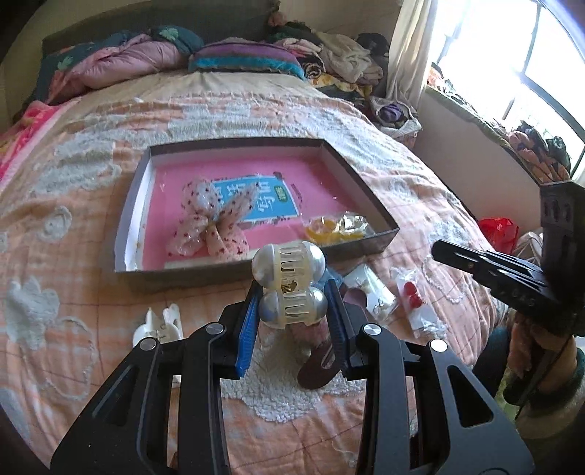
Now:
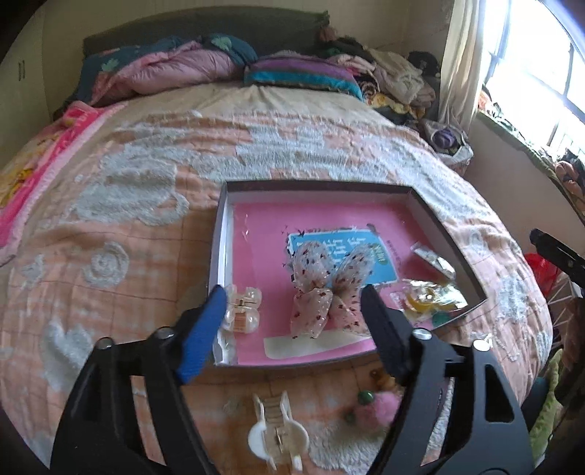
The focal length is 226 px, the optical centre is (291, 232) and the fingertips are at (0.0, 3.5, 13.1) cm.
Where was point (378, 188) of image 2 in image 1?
[290, 142]
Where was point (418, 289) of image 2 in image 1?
[317, 221]
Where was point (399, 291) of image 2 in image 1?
[298, 224]
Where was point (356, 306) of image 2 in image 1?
[230, 236]
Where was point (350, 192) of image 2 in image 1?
[262, 147]
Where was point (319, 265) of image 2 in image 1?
[202, 197]
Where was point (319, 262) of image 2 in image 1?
[202, 194]
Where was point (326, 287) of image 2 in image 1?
[207, 216]
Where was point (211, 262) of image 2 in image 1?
[125, 204]
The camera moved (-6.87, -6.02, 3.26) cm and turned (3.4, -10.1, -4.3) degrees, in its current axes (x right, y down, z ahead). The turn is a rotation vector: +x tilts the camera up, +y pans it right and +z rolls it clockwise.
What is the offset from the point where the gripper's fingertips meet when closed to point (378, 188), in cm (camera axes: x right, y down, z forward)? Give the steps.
Match in image 1: (290, 142)
Lens distortion: too large to triangulate
Depth ≈ 33.2 cm
Right of the camera ≈ 13.7 cm
Down from the camera ≈ -6.9 cm
From the fingertips = (right, down, depth) - fingertips = (13.7, -6.9, 33.2) - (0.0, 3.5, 13.1) = (13.7, -10.4, 20.1) cm
Is that point where the fingertips would close? no
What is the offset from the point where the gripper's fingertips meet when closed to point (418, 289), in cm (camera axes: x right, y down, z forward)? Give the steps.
Match in image 1: (317, 221)
Lens distortion: too large to triangulate
Depth ≈ 22.3 cm
Right of the camera ≈ 14.5 cm
Down from the camera ≈ 6.6 cm
From the fingertips = (right, down, depth) - fingertips = (14.5, 6.6, 22.3) - (0.0, 3.5, 13.1) = (14.5, 3.1, 9.2) cm
Is that point where the fingertips would close? no
